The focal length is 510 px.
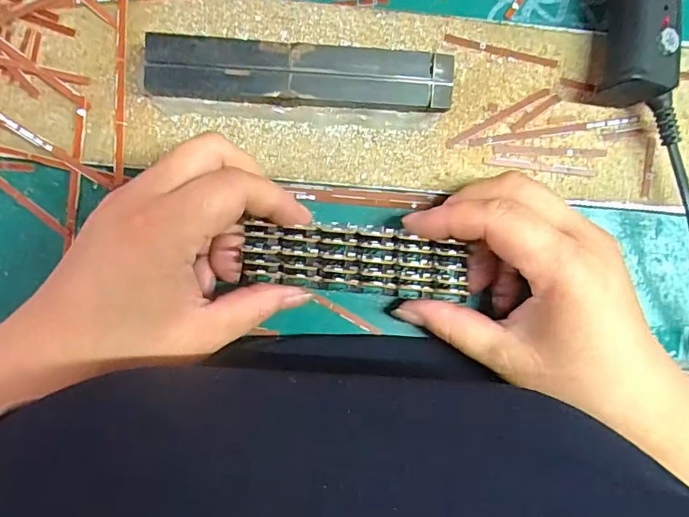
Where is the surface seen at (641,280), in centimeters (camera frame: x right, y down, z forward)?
(16.2, 1.2, 27.7)

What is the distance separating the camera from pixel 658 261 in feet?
0.907

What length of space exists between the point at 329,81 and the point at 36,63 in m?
0.139

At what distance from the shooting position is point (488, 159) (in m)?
0.260

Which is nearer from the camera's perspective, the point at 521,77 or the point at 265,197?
the point at 265,197

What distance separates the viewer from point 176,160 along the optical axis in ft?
0.685

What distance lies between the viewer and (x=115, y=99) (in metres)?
0.249

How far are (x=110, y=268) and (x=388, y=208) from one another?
13.6 cm

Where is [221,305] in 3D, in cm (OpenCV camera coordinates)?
(-5.4, 2.1, 22.5)

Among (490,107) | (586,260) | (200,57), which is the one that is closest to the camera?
(586,260)

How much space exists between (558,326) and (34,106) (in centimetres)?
25.9

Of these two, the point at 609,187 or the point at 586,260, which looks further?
the point at 609,187

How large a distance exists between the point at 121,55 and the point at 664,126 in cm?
26.7

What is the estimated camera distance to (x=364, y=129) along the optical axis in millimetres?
255

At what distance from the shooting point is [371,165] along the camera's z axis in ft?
0.841

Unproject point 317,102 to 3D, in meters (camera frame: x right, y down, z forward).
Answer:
(-0.013, -0.072, 0.237)

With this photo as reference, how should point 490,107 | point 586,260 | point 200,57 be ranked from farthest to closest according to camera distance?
point 490,107 > point 200,57 > point 586,260

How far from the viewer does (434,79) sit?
237mm

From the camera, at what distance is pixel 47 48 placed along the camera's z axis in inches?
9.72

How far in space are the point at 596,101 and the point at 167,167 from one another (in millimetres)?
213

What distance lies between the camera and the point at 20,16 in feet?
0.801

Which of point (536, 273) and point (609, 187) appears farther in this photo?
point (609, 187)

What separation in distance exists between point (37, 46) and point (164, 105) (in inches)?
2.51
